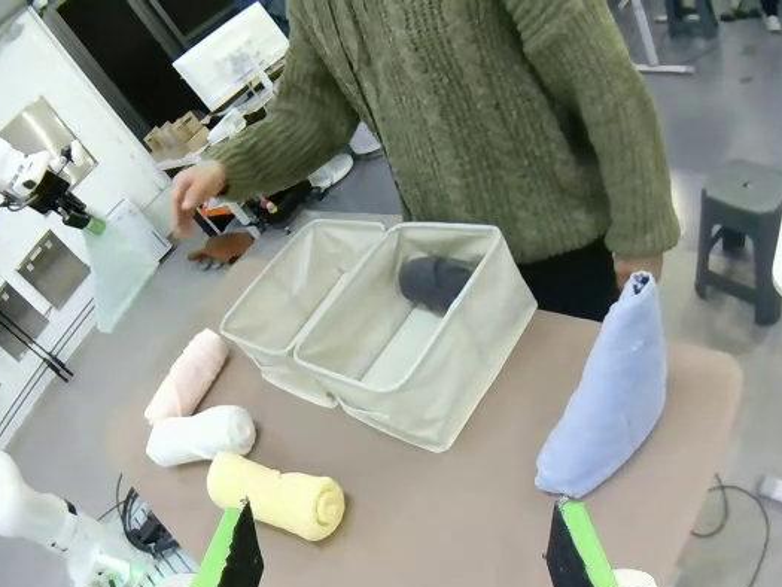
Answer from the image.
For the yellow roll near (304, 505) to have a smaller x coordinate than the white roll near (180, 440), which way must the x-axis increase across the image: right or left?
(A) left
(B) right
A
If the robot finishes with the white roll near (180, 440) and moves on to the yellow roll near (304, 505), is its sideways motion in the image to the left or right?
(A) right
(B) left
A
